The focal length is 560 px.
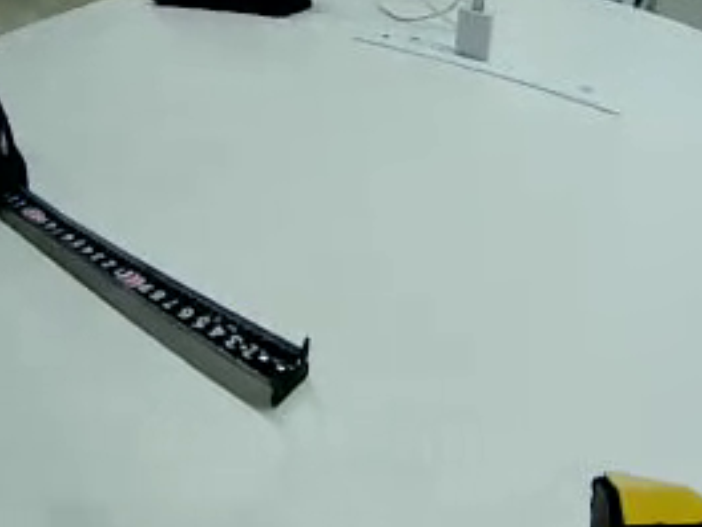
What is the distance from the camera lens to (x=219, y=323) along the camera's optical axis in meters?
0.253

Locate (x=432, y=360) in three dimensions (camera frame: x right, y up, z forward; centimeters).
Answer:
(3.9, -4.6, 26.4)

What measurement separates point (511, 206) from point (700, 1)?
10.644 feet

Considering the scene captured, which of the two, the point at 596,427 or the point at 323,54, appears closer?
the point at 596,427

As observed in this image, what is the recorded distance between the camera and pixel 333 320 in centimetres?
28.0

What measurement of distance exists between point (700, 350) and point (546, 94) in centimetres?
32.9

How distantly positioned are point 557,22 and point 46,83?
69.3cm

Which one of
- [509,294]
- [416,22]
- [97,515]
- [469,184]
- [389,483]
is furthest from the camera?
[416,22]

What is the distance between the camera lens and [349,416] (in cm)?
23.7

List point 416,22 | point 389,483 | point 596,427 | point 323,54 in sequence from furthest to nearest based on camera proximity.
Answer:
point 416,22 → point 323,54 → point 596,427 → point 389,483

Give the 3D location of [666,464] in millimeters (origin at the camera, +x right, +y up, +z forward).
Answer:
(150, -93, 222)

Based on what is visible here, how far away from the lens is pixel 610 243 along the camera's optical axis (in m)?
0.345

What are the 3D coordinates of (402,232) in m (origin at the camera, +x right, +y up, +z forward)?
(0.031, 0.018, 0.338)

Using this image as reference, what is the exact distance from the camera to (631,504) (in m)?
0.097

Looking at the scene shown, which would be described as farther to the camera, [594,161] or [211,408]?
[594,161]

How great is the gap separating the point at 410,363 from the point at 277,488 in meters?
0.087

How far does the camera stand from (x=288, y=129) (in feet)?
1.406

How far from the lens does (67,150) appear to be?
39.0cm

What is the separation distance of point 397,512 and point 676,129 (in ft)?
1.593

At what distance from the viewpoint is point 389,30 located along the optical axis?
0.642m

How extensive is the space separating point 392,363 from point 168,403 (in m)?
0.103

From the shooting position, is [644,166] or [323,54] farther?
[323,54]

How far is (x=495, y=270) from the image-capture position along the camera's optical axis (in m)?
0.318
